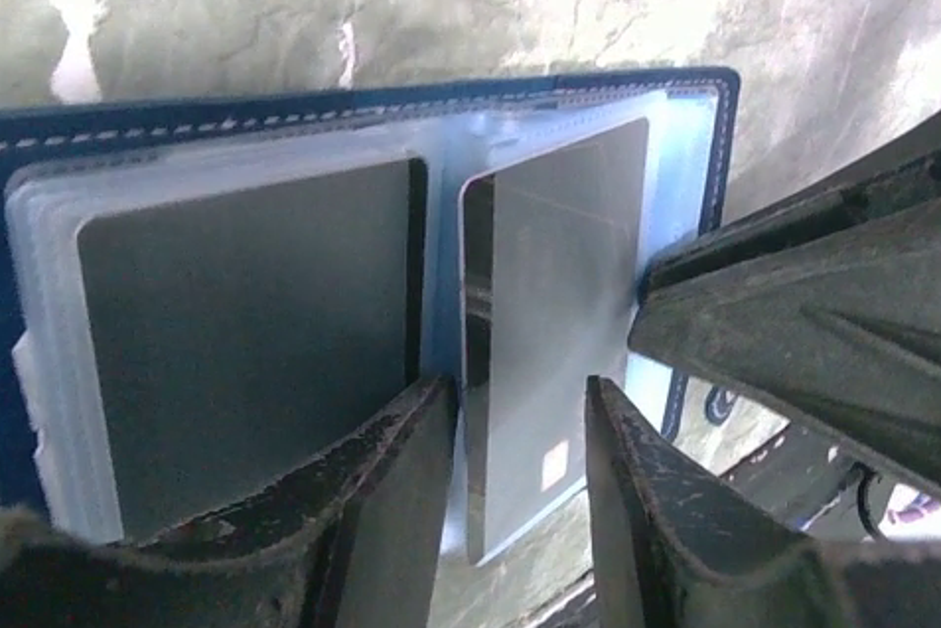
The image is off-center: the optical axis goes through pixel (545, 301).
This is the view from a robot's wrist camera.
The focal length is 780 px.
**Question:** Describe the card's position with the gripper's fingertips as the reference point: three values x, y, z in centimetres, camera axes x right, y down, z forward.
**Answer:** (0.1, -2.4, 0.2)

